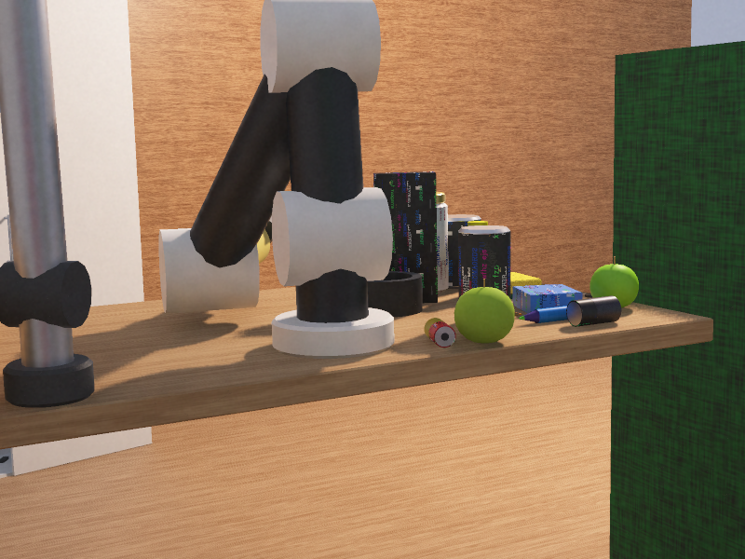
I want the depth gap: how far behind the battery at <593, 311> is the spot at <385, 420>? 2.17 m
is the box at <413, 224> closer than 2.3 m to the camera Yep
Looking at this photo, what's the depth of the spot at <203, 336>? 1.27 m
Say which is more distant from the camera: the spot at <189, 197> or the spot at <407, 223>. The spot at <189, 197>
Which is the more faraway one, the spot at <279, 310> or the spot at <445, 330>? The spot at <279, 310>
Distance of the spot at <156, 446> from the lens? 3.20 m
